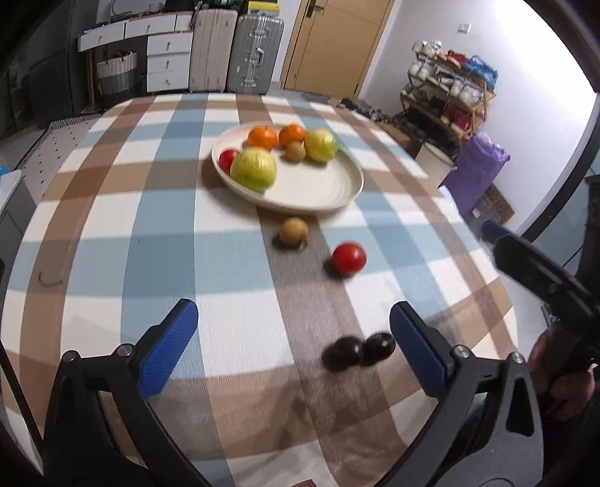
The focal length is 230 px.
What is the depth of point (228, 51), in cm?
121.9
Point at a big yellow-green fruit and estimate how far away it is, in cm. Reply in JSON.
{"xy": [253, 169], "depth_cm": 21.4}
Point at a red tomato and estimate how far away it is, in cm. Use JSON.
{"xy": [348, 257], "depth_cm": 19.8}
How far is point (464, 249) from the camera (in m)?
0.303
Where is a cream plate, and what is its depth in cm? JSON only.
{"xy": [305, 186], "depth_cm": 28.4}
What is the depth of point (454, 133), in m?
1.113
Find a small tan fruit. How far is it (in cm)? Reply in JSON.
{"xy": [294, 151], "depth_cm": 29.5}
